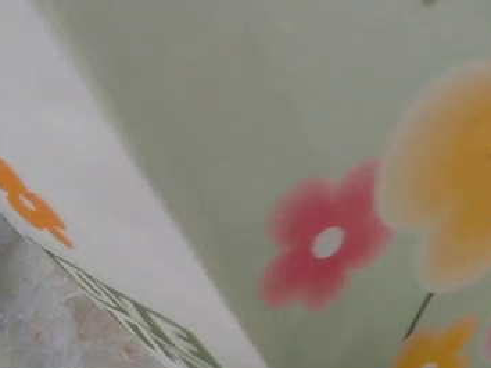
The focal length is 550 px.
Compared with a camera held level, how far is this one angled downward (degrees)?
47
